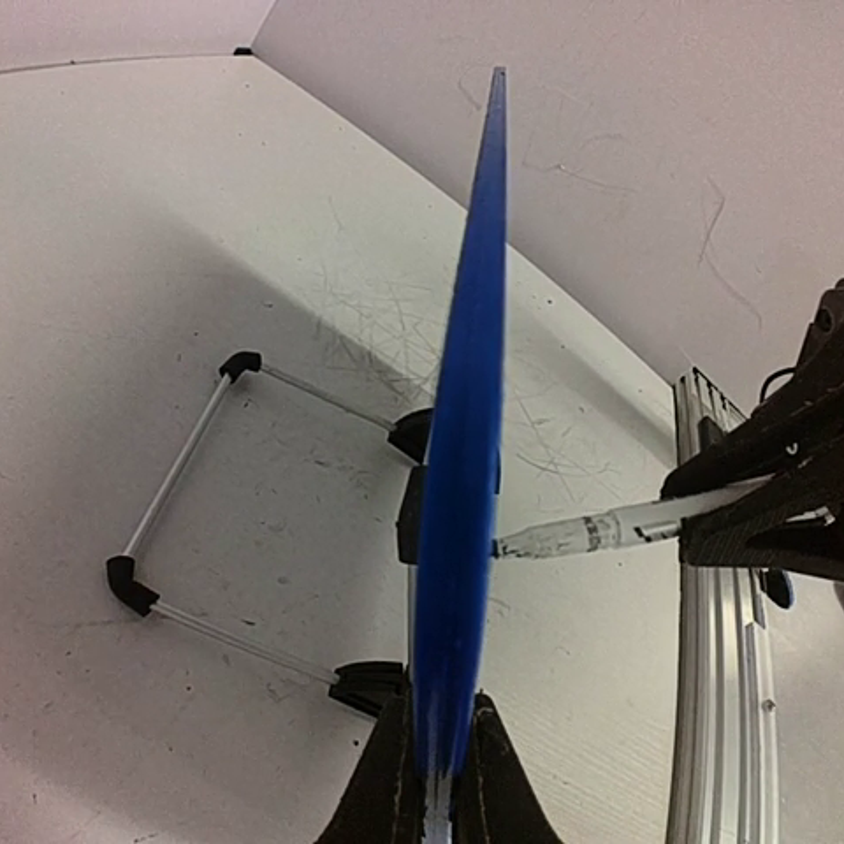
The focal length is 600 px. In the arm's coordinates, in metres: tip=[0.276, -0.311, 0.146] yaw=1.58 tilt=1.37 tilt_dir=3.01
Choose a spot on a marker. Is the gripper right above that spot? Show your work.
Marker: at (647, 523)
Spot straight below the gripper: (227, 817)
Offset right in the image ≈ 0.045 m
Offset up in the image ≈ 0.050 m
Image right, in the arm's axes = (cos(yaw), sin(yaw)) = (cos(1.58), sin(1.58)) = (-0.009, 1.000)
Image up, in the arm's axes = (-sin(yaw), cos(yaw)) = (-1.000, -0.009)
Move = offset right * image right + offset up * image up = 0.045 * (-0.009, 1.000) + 0.050 * (-1.000, -0.009) = (-0.050, 0.045) m
Target = tip + move = (0.276, -0.311) + (-0.050, 0.045) = (0.226, -0.266) m
Length of the move = sqrt((-0.050)^2 + 0.045^2) = 0.067 m
Lined up (within 0.02 m)? 0.067 >= 0.02, so no
